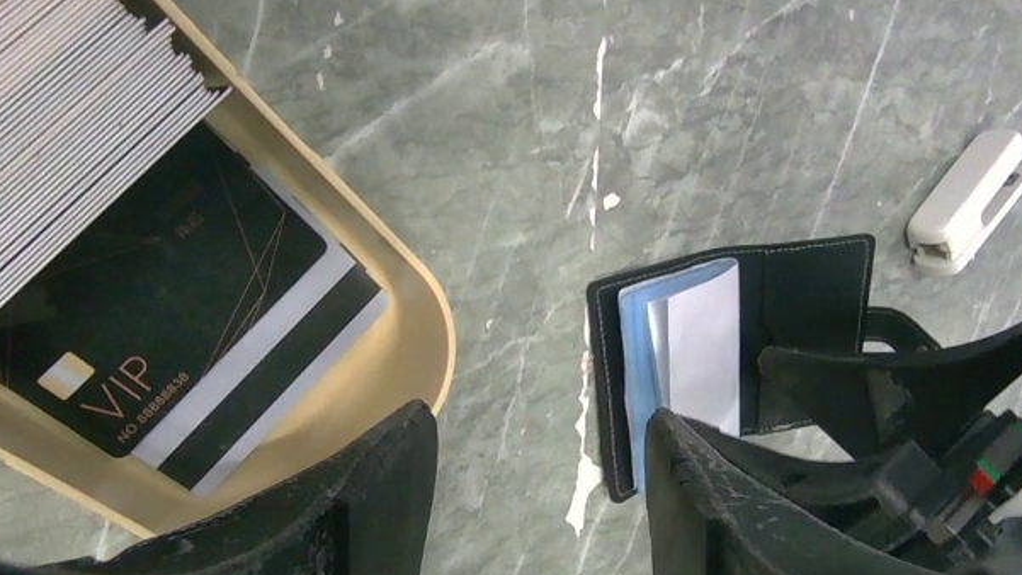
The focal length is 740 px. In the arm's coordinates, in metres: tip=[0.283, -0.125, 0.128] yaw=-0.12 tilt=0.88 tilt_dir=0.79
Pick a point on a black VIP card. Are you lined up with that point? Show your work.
Black VIP card: pixel (198, 250)
Where the gripper would land, going straight down: (339, 314)
Gap right in the picture ≈ -0.040 m
Gap up in the picture ≈ 0.023 m
Picture right, in the arm's axes = (cos(yaw), sin(yaw)) = (cos(-0.12), sin(-0.12)) = (0.993, -0.120)
Picture up, in the arm's axes = (-sin(yaw), cos(yaw)) = (0.120, 0.993)
Move = gap right × picture right + gap up × picture up = -0.040 × (0.993, -0.120) + 0.023 × (0.120, 0.993) = (-0.037, 0.028) m
Goal = tip + move = (0.283, -0.125) + (-0.037, 0.028) = (0.246, -0.097) m
Distance to move = √((-0.037)² + 0.028²) = 0.046 m
Lined up (within 0.02 m)? 0.046 ≥ 0.02, so no
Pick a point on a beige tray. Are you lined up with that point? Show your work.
Beige tray: pixel (393, 370)
Where the gripper would land, going straight down: (339, 314)
Gap right in the picture ≈ 0.014 m
Gap up in the picture ≈ -0.018 m
Picture right, in the arm's axes = (cos(yaw), sin(yaw)) = (cos(-0.12), sin(-0.12)) = (0.993, -0.120)
Picture up, in the arm's axes = (-sin(yaw), cos(yaw)) = (0.120, 0.993)
Move = gap right × picture right + gap up × picture up = 0.014 × (0.993, -0.120) + (-0.018) × (0.120, 0.993) = (0.012, -0.020) m
Goal = tip + move = (0.283, -0.125) + (0.012, -0.020) = (0.295, -0.145) m
Distance to move = √(0.012² + (-0.020)²) = 0.023 m
Lined up (within 0.02 m)? 0.023 ≥ 0.02, so no
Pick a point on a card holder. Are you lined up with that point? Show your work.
Card holder: pixel (803, 276)
Where the gripper would land, going straight down: (339, 314)
Gap right in the picture ≈ 0.239 m
Gap up in the picture ≈ -0.007 m, after correcting for the viewing angle (in raw pixels, the point is above the landing spot)
Picture right, in the arm's axes = (cos(yaw), sin(yaw)) = (cos(-0.12), sin(-0.12)) = (0.993, -0.120)
Picture up, in the arm's axes = (-sin(yaw), cos(yaw)) = (0.120, 0.993)
Move = gap right × picture right + gap up × picture up = 0.239 × (0.993, -0.120) + (-0.007) × (0.120, 0.993) = (0.236, -0.036) m
Goal = tip + move = (0.283, -0.125) + (0.236, -0.036) = (0.519, -0.161) m
Distance to move = √(0.236² + (-0.036)²) = 0.239 m
Lined up (within 0.02 m)? 0.239 ≥ 0.02, so no
